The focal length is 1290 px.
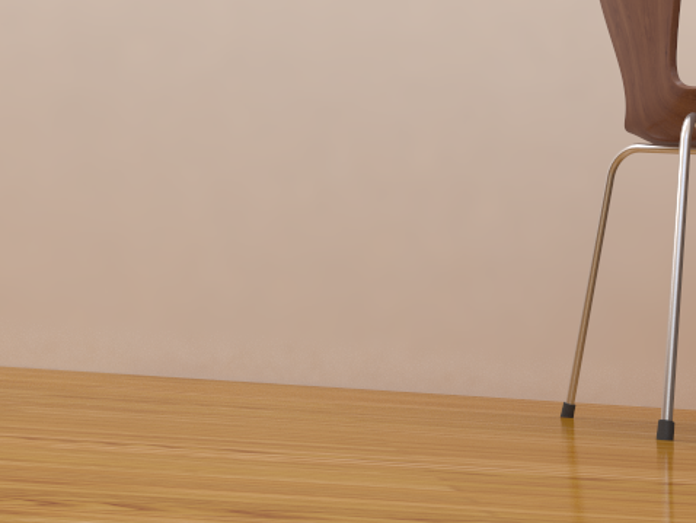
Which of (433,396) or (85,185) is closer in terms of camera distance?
(433,396)

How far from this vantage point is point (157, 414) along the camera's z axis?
48.0 inches

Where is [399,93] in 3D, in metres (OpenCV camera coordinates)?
(0.10, -0.33, 2.50)

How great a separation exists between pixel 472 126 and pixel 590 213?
284 millimetres

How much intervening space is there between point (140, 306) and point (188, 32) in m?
0.54

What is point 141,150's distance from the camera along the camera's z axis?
246 cm

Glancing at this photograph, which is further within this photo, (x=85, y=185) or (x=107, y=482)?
(x=85, y=185)

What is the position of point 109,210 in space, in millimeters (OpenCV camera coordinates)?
(-453, -97, 2445)

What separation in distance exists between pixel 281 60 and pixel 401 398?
29.8 inches

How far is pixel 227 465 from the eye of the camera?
763 mm

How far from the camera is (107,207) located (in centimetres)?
244

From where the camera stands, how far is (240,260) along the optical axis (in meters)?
2.46

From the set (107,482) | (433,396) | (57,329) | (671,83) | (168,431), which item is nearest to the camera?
(107,482)

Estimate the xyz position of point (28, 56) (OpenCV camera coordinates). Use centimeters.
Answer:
(-62, -39, 245)

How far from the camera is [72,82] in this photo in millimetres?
2453

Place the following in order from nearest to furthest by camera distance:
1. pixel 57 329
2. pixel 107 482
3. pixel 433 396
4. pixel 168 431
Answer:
pixel 107 482 → pixel 168 431 → pixel 433 396 → pixel 57 329

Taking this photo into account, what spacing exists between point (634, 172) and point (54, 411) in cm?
162

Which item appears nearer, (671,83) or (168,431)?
(168,431)

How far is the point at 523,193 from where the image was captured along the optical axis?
8.23 ft

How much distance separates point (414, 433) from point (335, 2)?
1.47 meters

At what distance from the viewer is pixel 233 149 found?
8.11 ft

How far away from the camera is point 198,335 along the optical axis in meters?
2.44

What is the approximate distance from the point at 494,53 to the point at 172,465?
1898 mm
